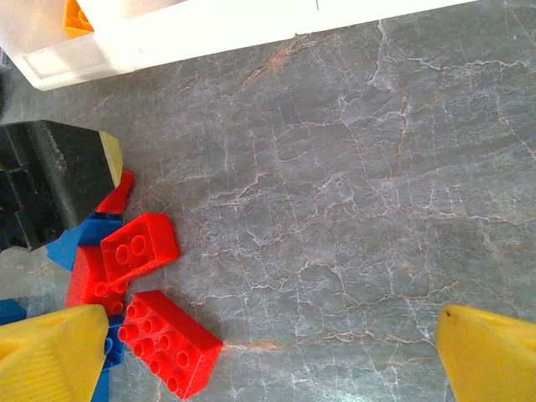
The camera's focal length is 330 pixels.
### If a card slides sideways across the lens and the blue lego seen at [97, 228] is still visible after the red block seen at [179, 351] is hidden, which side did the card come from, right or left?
right

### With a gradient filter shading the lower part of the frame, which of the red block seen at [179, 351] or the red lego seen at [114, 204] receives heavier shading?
the red block

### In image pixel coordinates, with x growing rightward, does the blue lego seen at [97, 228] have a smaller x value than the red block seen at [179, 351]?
yes

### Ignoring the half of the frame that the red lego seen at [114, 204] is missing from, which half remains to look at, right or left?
left

